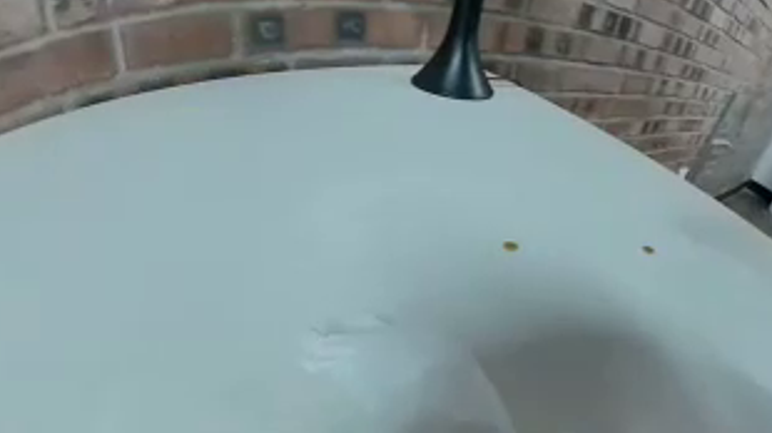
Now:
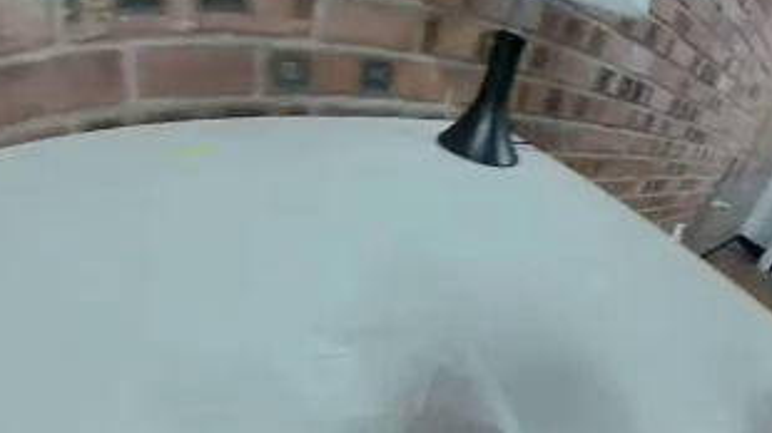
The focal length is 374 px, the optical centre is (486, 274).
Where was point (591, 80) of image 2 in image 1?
[573, 17]
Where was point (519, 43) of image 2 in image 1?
out of view
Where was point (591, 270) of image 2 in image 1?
[558, 181]
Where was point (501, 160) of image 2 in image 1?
[475, 93]
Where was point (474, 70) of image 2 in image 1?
[446, 12]
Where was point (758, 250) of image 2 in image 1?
[769, 194]
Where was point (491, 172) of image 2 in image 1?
[466, 106]
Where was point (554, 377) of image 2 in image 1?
[507, 264]
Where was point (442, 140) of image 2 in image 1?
[415, 80]
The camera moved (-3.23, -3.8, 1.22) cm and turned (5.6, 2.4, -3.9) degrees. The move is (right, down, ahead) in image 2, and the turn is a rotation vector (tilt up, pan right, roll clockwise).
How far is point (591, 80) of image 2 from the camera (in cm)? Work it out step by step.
In image 1: (573, 17)
Lens distortion: too large to triangulate
Depth ≈ 62.4 cm
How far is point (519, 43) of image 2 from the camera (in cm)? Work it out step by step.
In image 1: out of view, so can't triangulate
Depth ≈ 34.8 cm
